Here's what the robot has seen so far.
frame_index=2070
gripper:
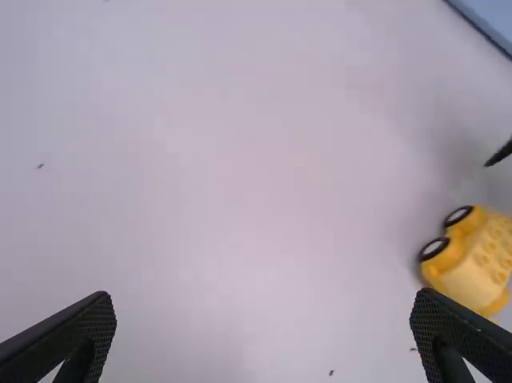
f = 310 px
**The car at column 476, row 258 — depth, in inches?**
8.8

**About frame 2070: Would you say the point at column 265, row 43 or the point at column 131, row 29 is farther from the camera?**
point at column 265, row 43

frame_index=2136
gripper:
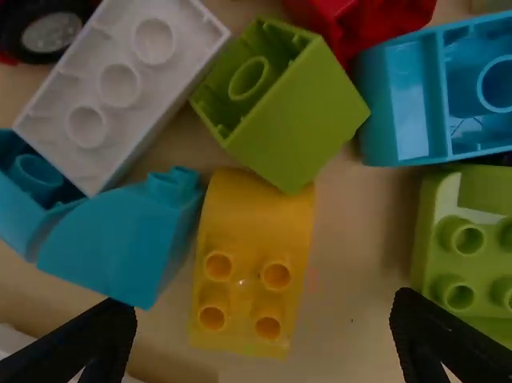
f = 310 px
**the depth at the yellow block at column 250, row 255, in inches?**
3.5

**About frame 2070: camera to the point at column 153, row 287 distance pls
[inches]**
7.5

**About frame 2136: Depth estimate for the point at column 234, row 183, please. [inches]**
3.6

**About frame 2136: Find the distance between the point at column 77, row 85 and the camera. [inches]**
3.5

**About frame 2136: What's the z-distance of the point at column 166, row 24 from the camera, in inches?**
3.3

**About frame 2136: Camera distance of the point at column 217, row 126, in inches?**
3.2

